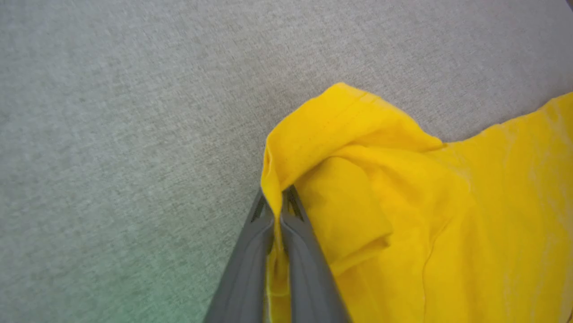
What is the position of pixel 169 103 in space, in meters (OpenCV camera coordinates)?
(-0.056, -0.025, 0.107)

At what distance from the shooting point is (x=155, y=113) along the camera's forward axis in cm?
10.4

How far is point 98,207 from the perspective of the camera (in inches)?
3.49

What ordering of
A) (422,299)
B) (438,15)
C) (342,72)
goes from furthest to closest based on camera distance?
(438,15) → (342,72) → (422,299)

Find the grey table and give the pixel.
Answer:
(111,111)

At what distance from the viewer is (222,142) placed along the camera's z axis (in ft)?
0.353

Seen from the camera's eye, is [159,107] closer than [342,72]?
Yes

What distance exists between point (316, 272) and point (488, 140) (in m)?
0.164

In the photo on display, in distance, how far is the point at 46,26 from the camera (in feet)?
0.338

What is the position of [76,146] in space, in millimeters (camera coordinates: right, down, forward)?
(-90, -4, 93)

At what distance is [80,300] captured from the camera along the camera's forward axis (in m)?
0.079

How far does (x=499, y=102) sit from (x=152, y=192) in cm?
25.2

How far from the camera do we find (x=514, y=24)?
22.2 centimetres

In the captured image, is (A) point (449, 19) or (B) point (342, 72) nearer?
(B) point (342, 72)

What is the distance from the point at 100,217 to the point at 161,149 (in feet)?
0.118

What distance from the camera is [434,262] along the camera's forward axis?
11.3 cm

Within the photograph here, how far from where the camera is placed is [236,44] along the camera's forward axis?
125mm
